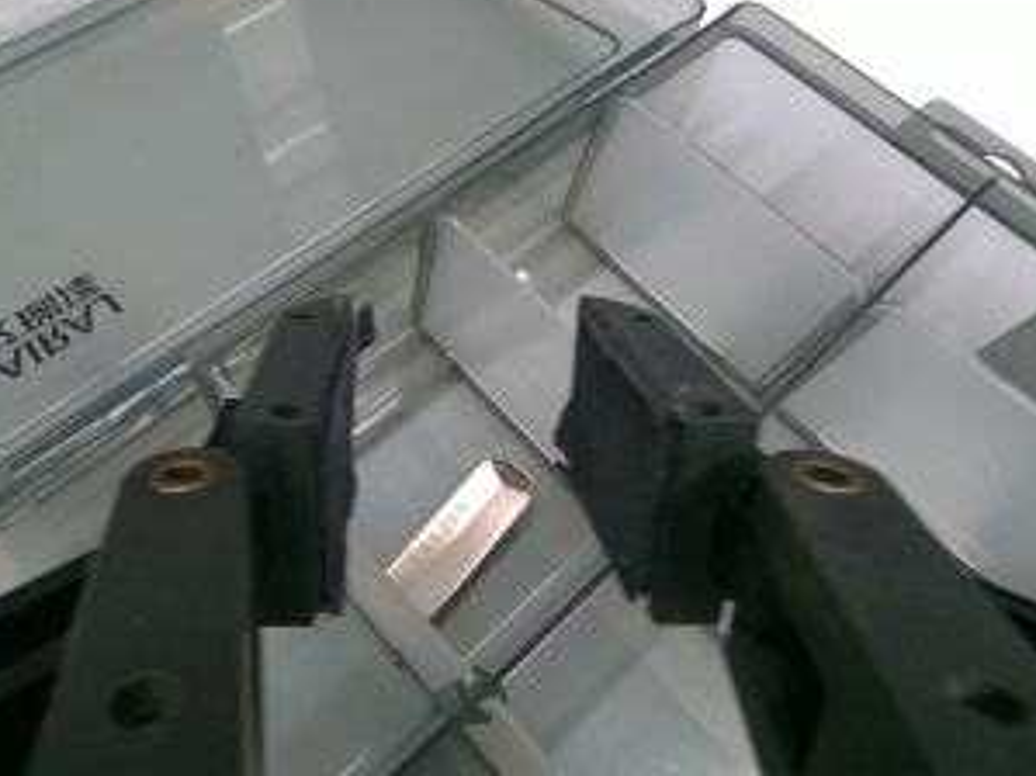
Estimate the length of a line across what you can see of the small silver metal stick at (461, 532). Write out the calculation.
Actual span ~ 1.3 cm
Edges: (436, 511), (486, 554)
Span in pixels = sqrt((486 - 436)**2 + (554 - 511)**2) = 66 px
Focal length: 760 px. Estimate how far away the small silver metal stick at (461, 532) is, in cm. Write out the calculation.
Distance = focal length * actual span / span in pixels = 760 * 1.3 / 66 = 15.0 cm
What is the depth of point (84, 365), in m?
0.152
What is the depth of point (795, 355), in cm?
14.7
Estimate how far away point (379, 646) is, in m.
0.137
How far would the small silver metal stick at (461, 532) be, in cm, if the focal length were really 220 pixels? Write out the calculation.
Distance = focal length * actual span / span in pixels = 220 * 1.3 / 66 = 4.3 cm
